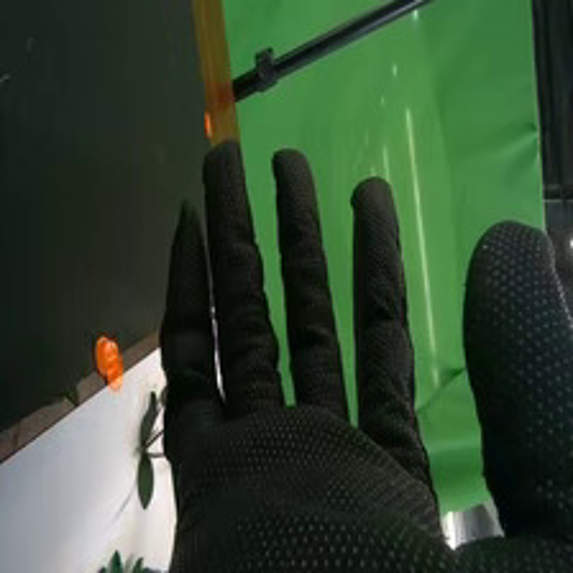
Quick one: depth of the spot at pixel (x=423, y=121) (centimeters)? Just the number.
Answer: 114.2
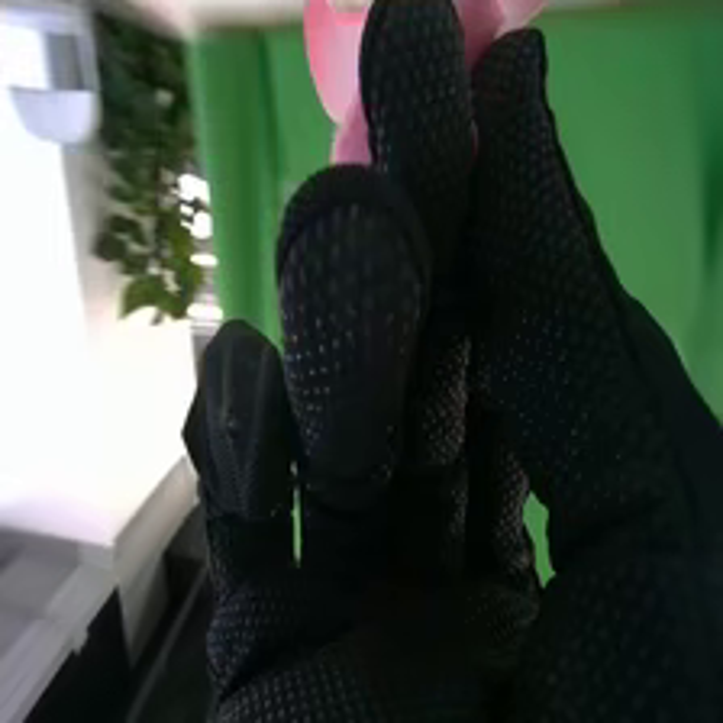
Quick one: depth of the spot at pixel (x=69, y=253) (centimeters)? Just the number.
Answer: 199.8
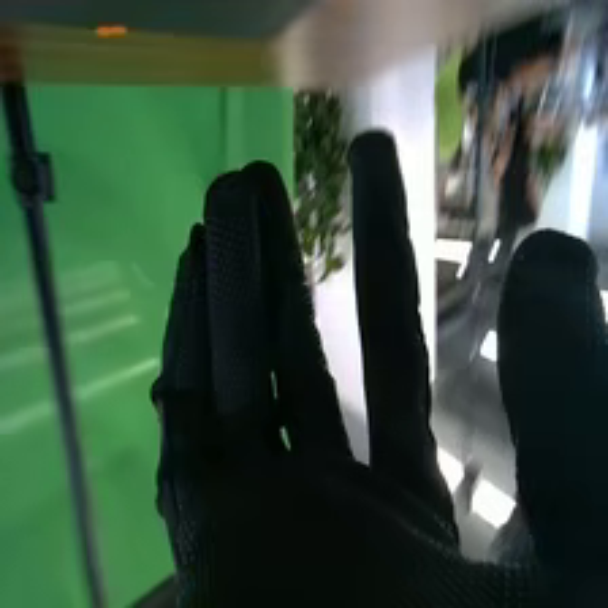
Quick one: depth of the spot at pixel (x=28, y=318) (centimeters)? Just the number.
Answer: 90.5
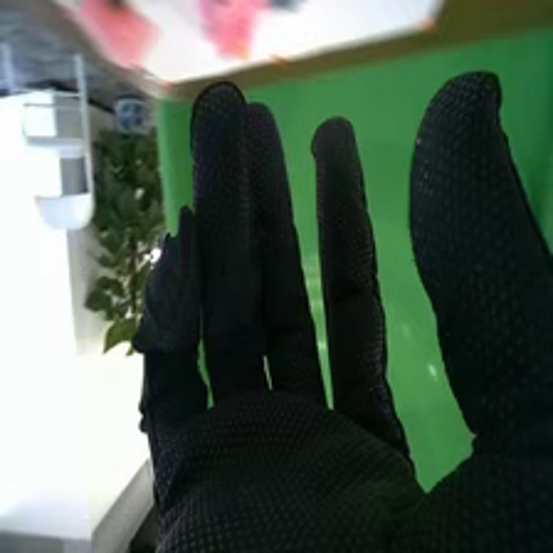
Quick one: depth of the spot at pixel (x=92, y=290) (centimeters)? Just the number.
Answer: 221.2
